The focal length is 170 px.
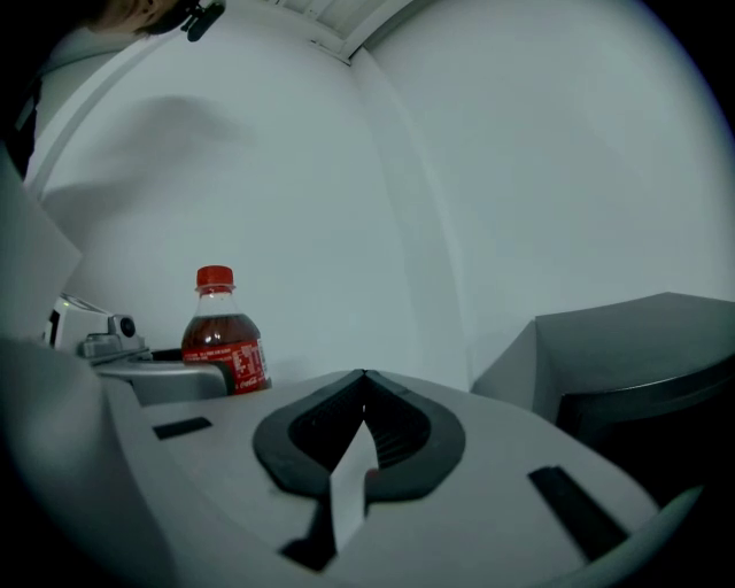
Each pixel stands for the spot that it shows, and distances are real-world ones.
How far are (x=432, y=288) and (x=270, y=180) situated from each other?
1.558ft

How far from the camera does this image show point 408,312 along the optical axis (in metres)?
0.512

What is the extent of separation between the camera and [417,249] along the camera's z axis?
491mm

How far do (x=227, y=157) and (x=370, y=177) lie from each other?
1.350 feet

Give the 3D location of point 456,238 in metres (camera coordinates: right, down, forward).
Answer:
(0.248, -0.139, 0.442)

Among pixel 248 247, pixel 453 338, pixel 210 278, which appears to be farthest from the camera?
pixel 453 338

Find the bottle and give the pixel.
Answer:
(225, 334)

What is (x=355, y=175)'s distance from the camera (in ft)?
1.547

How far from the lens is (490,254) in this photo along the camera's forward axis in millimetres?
391

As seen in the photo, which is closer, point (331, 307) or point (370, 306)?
point (331, 307)

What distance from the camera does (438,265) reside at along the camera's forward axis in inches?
17.68

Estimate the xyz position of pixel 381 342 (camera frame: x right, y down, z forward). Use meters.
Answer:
(0.037, 0.141, 0.431)

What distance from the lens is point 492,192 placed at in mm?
365

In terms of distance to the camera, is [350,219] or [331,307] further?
[350,219]

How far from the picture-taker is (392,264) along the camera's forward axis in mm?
498

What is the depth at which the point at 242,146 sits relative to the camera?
260mm

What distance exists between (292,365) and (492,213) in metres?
0.580

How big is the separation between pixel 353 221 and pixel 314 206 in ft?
0.358
